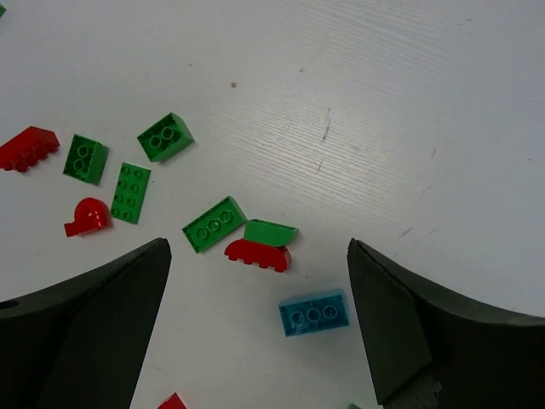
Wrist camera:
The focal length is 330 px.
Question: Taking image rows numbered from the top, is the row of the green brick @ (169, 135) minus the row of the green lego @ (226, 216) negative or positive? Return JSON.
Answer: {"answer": "negative"}

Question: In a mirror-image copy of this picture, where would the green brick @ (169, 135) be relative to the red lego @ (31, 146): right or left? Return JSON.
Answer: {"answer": "left"}

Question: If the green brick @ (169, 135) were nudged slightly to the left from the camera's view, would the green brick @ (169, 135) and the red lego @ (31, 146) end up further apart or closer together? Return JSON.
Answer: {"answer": "closer together"}

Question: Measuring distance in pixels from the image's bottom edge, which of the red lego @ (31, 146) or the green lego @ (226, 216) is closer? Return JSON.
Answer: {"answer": "the green lego"}

